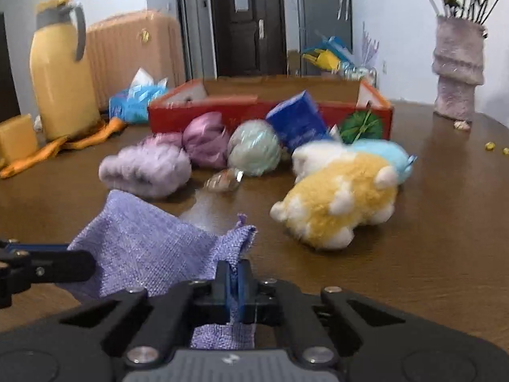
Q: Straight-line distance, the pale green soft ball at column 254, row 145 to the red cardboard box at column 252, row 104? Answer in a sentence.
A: The distance separating the pale green soft ball at column 254, row 145 and the red cardboard box at column 252, row 104 is roughly 6.2 cm.
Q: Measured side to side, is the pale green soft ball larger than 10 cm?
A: No
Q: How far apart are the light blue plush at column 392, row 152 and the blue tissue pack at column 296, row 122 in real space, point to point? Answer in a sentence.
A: The vector from the light blue plush at column 392, row 152 to the blue tissue pack at column 296, row 122 has a length of 10.9 cm.
